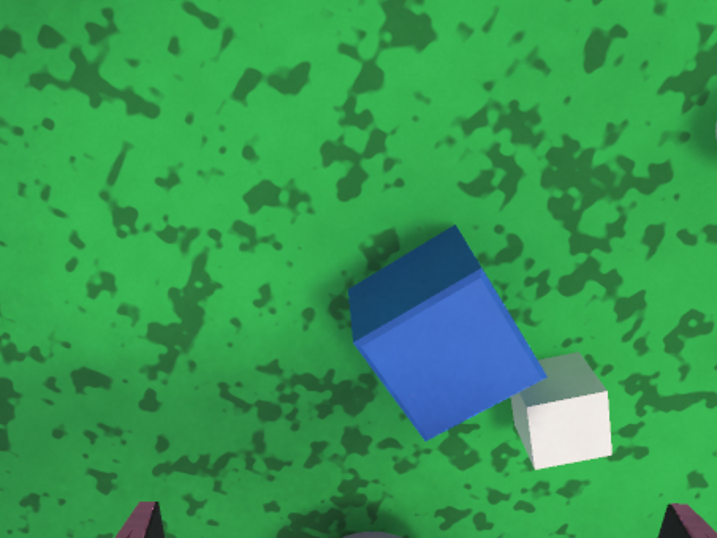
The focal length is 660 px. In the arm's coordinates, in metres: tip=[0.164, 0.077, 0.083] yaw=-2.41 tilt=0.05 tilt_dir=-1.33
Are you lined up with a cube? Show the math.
Cube: at (440, 336)
Spot straight below the gripper: (382, 355)
Gap right in the image ≈ 0.011 m
Gap up in the image ≈ 0.027 m
Image right, in the arm's axes = (cos(yaw), sin(yaw)) = (cos(-2.41), sin(-2.41)) = (-0.744, -0.668)
Image up, in the arm's axes = (-sin(yaw), cos(yaw)) = (0.668, -0.744)
Move = gap right * image right + gap up * image up = 0.011 * (-0.744, -0.668) + 0.027 * (0.668, -0.744) = (0.010, -0.027) m
New position = tip + move = (0.164, 0.077) + (0.010, -0.027) = (0.174, 0.050) m
Length of the move = sqrt(0.010^2 + (-0.027)^2) = 0.029 m
Lined up (within 0.02 m)? 0.029 >= 0.02, so no
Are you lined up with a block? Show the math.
Block: at (564, 413)
Spot straight below the gripper: (382, 355)
Gap right in the image ≈ 0.051 m
Gap up in the image ≈ -0.007 m
Image right, in the arm's axes = (cos(yaw), sin(yaw)) = (cos(-2.41), sin(-2.41)) = (-0.744, -0.668)
Image up, in the arm's axes = (-sin(yaw), cos(yaw)) = (0.668, -0.744)
Move = gap right * image right + gap up * image up = 0.051 * (-0.744, -0.668) + (-0.007) * (0.668, -0.744) = (-0.043, -0.029) m
New position = tip + move = (0.164, 0.077) + (-0.043, -0.029) = (0.121, 0.048) m
Length of the move = sqrt((-0.043)^2 + (-0.029)^2) = 0.052 m
Lined up (within 0.02 m)? 0.052 >= 0.02, so no
